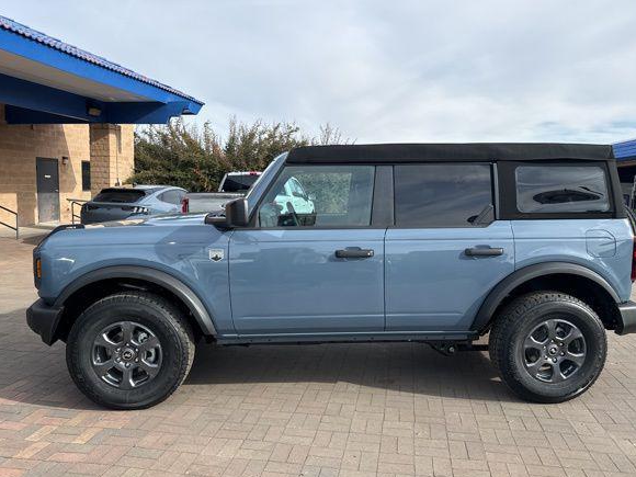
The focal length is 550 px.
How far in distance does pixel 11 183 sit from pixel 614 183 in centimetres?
1730

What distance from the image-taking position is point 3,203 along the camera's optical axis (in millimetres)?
16445

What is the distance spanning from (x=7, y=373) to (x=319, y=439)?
2.97 meters

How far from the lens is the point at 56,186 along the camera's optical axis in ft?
62.4

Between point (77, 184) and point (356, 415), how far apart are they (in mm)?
18877

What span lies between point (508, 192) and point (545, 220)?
0.34 meters

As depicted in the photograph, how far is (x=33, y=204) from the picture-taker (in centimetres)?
1771

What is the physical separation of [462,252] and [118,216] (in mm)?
9473

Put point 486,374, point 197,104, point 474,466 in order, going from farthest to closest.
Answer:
point 197,104 → point 486,374 → point 474,466

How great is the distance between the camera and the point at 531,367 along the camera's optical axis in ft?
13.0

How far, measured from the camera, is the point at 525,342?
393 centimetres

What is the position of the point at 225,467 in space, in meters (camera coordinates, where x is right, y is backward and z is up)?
(-0.54, -3.18, -1.33)

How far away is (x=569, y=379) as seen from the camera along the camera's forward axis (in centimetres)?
396

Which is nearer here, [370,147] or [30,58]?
[370,147]

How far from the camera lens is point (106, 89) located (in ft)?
45.7

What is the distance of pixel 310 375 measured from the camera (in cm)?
470

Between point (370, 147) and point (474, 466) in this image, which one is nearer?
point (474, 466)

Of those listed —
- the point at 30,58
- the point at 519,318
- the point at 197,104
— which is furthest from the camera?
the point at 197,104

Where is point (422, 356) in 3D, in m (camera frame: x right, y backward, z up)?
(0.99, -5.16, -1.12)

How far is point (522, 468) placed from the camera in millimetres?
3118

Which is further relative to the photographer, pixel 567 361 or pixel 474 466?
pixel 567 361

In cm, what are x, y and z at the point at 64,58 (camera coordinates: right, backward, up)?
(-503, -1105, 357)

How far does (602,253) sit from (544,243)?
43 cm
